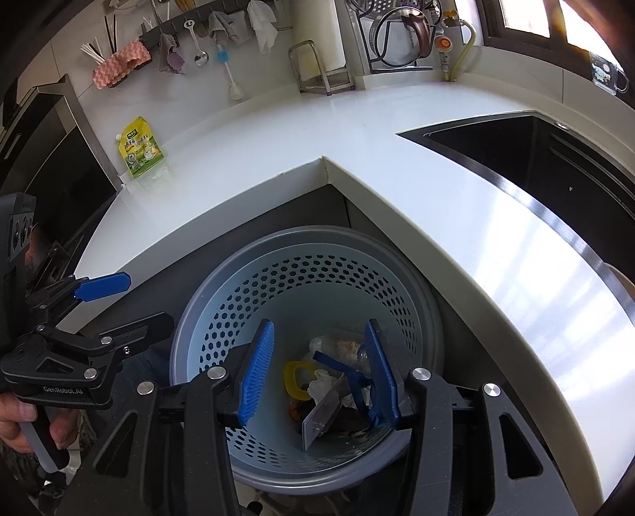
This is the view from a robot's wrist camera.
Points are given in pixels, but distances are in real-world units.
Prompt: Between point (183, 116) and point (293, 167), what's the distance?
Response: 627 mm

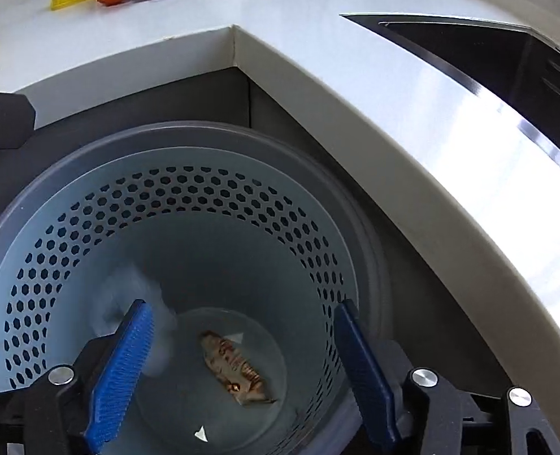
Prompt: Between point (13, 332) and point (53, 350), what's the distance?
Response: 54 mm

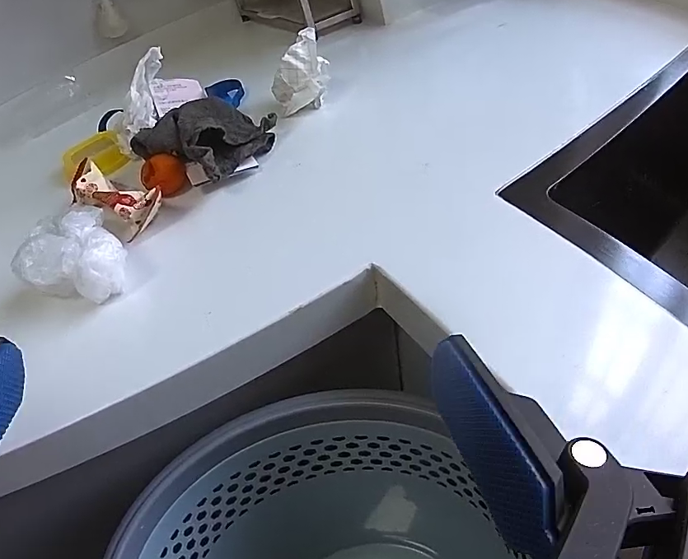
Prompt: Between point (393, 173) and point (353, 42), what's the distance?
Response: 284 mm

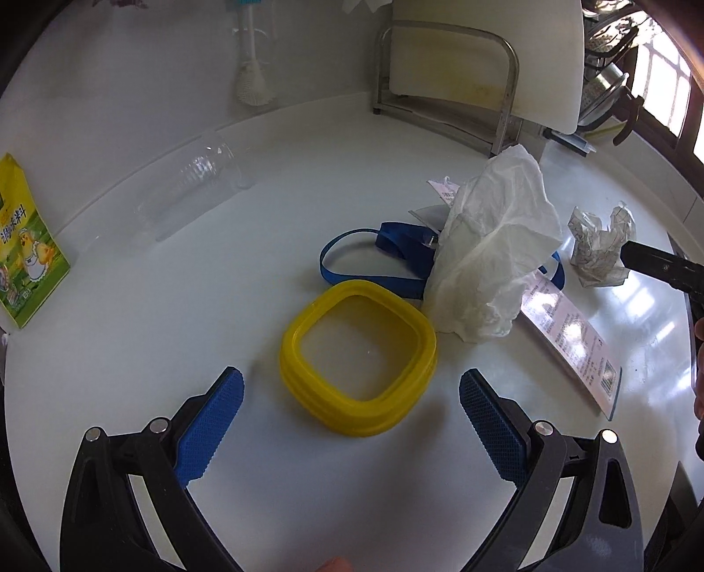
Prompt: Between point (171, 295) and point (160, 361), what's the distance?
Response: 49 mm

